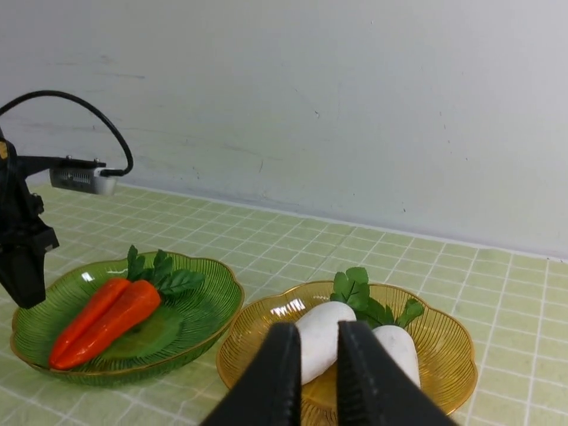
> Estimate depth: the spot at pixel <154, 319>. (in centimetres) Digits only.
66
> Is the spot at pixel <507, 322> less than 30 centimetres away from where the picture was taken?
No.
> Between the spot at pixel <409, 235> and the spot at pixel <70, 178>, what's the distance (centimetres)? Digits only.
53
